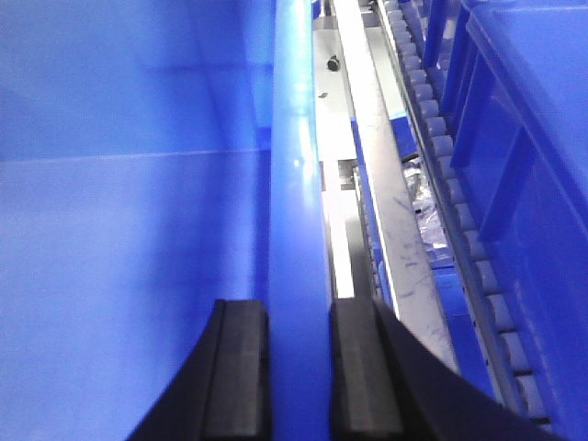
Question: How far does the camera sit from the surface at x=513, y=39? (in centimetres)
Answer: 32.9 cm.

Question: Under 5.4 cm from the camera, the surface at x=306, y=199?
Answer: No.

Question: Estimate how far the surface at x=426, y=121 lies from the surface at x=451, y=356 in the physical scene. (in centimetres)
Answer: 30.9 cm.

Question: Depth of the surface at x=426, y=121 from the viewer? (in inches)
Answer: 21.6 in.

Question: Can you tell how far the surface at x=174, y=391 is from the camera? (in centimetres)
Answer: 7.9 cm.

